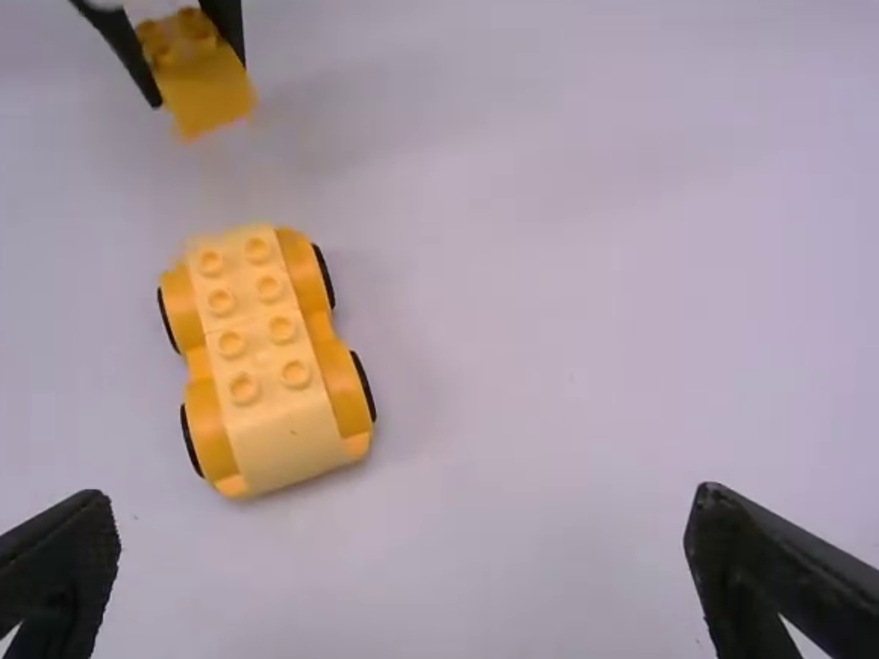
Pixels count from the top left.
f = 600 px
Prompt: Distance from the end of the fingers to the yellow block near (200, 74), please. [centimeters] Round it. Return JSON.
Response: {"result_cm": 18}

